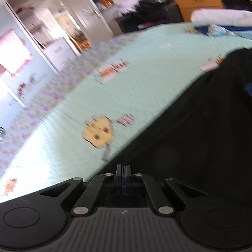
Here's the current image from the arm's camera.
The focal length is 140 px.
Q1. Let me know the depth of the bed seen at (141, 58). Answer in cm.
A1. Around 48.8 cm.

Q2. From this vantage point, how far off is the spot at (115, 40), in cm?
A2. Around 94.6 cm.

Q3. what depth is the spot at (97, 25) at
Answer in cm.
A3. Around 214.3 cm.

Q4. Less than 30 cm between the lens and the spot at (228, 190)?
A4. Yes.

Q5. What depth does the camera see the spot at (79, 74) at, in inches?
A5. Around 29.0 in.

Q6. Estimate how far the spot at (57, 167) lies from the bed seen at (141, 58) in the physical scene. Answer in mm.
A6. Around 447 mm.

